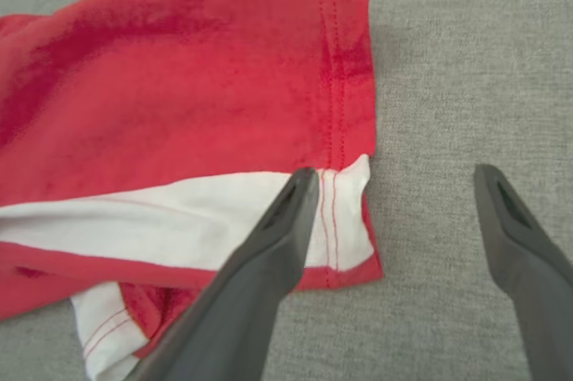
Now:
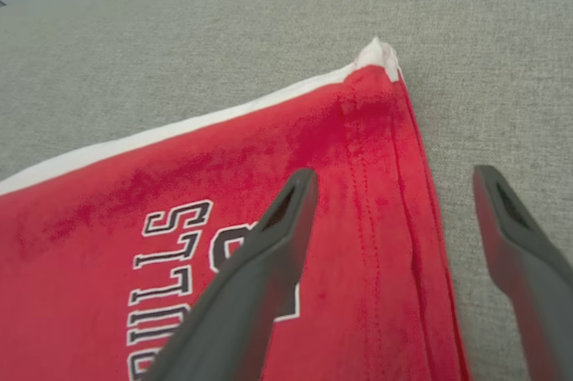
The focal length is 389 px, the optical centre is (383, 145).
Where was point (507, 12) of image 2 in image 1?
out of view
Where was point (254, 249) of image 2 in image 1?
on the gripper
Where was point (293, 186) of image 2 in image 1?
on the gripper
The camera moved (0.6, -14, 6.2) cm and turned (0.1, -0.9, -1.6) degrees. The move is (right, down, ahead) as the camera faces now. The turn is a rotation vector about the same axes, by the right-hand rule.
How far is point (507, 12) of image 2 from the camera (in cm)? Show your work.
Same point in image 1: out of view, so can't triangulate
Depth ≈ 19.8 cm
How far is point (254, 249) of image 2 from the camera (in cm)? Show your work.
Same point in image 1: it moves with the camera, so can't triangulate
Depth ≈ 8.0 cm
